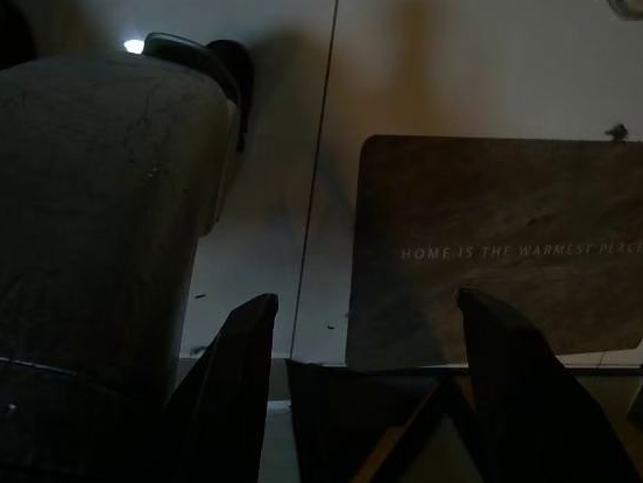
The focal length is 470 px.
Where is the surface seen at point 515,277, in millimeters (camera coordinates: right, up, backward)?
(294, -53, -706)

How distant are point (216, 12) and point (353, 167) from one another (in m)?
0.243

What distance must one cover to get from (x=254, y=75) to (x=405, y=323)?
16.25 inches

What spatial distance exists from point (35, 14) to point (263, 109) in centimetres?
25.8

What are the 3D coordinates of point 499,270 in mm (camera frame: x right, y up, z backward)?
(266, -42, -698)

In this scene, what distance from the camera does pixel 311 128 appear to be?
591 millimetres

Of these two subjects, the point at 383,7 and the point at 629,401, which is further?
the point at 629,401

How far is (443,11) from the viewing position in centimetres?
55.3

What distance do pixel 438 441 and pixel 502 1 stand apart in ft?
1.977

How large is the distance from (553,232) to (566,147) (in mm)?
126

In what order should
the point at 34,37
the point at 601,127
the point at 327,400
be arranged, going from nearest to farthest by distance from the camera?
the point at 34,37, the point at 601,127, the point at 327,400

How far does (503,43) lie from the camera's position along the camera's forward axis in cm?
57.6

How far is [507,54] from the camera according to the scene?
0.582 meters

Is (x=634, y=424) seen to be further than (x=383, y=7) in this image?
Yes

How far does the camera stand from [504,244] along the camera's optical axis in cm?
68.4

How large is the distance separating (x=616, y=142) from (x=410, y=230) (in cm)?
31.2

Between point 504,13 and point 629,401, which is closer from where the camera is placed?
point 504,13

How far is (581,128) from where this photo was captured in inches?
24.88

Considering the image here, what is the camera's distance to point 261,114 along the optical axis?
1.892ft

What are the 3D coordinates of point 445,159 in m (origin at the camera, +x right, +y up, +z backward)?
(0.167, 0.110, -0.626)

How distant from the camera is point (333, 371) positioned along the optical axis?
73.0cm

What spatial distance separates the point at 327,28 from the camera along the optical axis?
548mm

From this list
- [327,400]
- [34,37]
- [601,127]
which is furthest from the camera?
[327,400]
